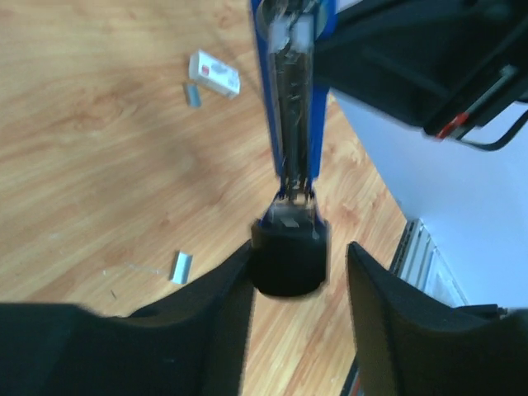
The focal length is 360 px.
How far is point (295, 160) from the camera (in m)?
0.123
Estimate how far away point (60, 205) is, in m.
0.245
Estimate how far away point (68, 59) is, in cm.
28.3
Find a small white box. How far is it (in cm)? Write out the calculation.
Location: (214, 73)
Edges: (190, 61), (239, 89)
Span in the image = √((239 - 190)² + (89 - 61)²) = 56 px
True span ≈ 5.9 cm
Distance = focal length · true span / span in the image = 360 · 5.9 / 56 = 37.9 cm
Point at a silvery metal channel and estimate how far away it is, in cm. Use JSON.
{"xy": [294, 107], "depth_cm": 11.6}
